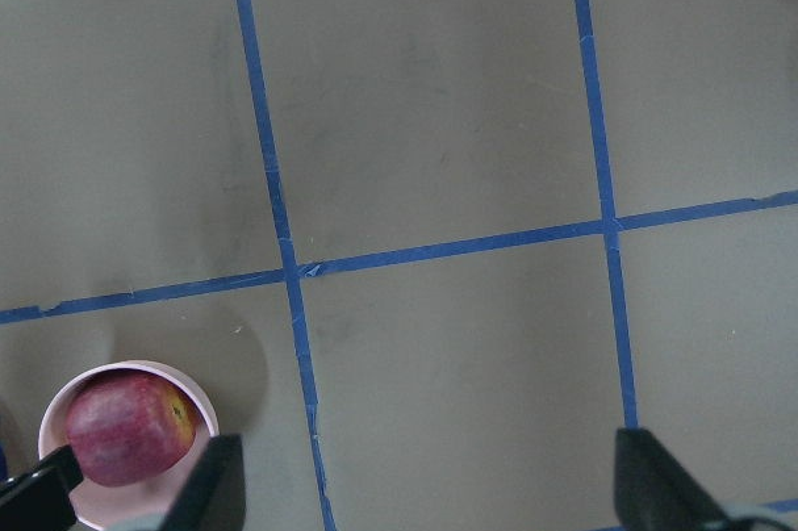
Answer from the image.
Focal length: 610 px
Seen from the wrist camera, the apple is offset from the fingertips by 175 millimeters left.
Seen from the wrist camera, the small pink bowl at (101,506) is offset from the fingertips by 208 millimeters left.
Moving straight along its axis, the tool tip reaches the level of the apple after 223 millimeters.
The remaining forward travel before the fingers are even with the small pink bowl at (101,506) is 246 millimeters.
